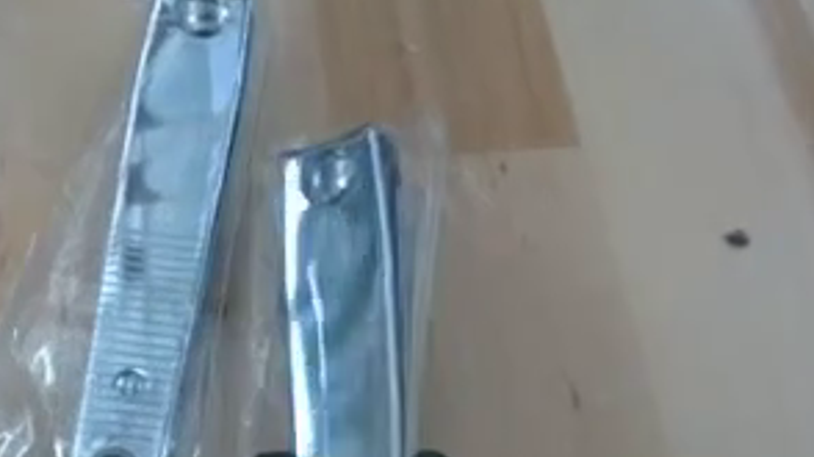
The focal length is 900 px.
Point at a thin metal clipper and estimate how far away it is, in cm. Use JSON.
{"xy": [192, 81], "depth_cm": 13.2}
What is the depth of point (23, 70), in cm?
14.6
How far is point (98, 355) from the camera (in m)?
0.118
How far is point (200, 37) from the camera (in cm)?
13.4
